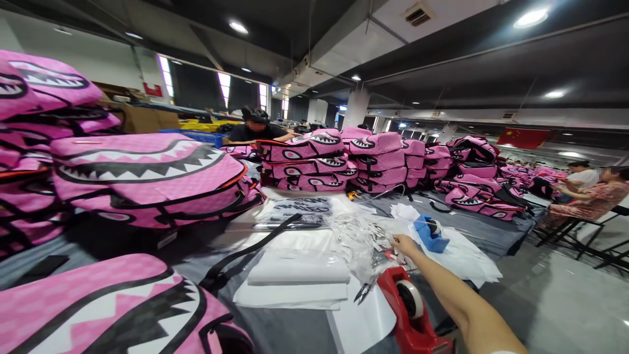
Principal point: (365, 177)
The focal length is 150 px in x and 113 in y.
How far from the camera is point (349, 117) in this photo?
6.93 meters

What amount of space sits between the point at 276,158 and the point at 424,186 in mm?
1384

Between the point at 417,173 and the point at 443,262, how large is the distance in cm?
96.8

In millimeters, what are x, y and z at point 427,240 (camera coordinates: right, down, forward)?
(280, 378, 701)

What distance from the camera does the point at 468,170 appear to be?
5.251 feet

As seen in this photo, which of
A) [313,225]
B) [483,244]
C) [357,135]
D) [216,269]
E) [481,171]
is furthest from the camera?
[481,171]

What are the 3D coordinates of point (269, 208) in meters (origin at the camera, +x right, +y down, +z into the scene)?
(-0.471, 0.196, 0.749)

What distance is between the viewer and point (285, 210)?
0.75 m

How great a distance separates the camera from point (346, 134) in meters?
1.30

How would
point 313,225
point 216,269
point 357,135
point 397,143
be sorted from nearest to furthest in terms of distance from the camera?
point 216,269 < point 313,225 < point 397,143 < point 357,135

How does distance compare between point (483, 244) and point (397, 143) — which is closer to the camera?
point (483, 244)

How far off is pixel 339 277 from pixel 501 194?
1.76 meters

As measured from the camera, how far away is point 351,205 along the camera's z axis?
0.91 m

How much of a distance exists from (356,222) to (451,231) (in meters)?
0.55

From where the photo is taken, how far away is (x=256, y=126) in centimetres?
140.8

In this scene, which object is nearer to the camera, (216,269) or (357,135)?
(216,269)

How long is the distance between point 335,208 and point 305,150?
44.4 cm

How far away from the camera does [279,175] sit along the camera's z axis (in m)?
0.85

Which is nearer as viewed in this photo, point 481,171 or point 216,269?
point 216,269

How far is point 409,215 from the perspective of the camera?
0.91m

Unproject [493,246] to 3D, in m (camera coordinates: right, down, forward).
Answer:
(0.656, 0.470, 0.794)

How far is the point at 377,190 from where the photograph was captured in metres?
1.17

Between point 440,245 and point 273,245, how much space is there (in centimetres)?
65.2
